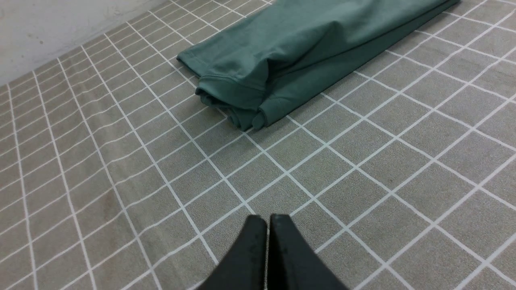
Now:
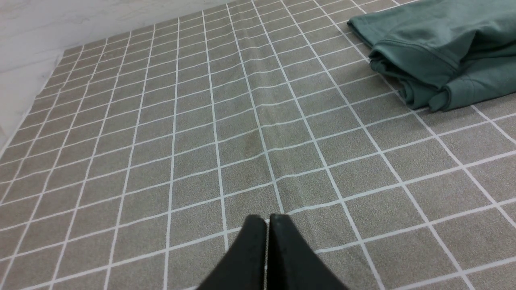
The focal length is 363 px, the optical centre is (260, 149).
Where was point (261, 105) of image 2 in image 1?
[111, 161]
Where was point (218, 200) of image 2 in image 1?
[87, 275]
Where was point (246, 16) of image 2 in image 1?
[81, 68]
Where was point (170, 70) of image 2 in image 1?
[9, 146]
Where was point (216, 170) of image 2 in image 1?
[79, 243]
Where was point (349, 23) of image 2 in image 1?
[178, 59]
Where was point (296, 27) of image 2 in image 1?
[132, 70]
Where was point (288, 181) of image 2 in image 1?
[149, 232]
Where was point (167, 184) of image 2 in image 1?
[31, 276]
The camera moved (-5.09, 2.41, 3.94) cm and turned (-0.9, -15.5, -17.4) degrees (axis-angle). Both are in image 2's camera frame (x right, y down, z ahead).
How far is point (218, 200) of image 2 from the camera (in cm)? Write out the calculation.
Same point in image 1: (87, 275)
Lens distortion: small
Corrected for the turn = (87, 275) rotated by (0.9, 15.5, 17.4) degrees = (170, 219)
Shift in x = 170 - 218 = -48 px
Pixels from centre = 170 - 260 = -90 px
Depth = (focal length * move right - pixels from centre * move ahead) / shift = (363 * (-5.09) - (-90) * 3.94) / (-48) = (-1847.67 - (-354.6)) / (-48) = -1493.07 / (-48) = 31.1 cm
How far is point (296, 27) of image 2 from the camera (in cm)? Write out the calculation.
Same point in image 1: (132, 70)
Lens distortion: small
Corrected for the turn = (132, 70) rotated by (0.9, 15.5, 17.4) degrees = (262, 49)
Shift in x = 262 - 296 = -34 px
Pixels from centre = 262 - 260 = 2 px
Depth = (focal length * move right - pixels from centre * move ahead) / shift = (363 * (-5.09) - 2 * 3.94) / (-34) = (-1847.67 - 7.88) / (-34) = -1855.55 / (-34) = 54.6 cm
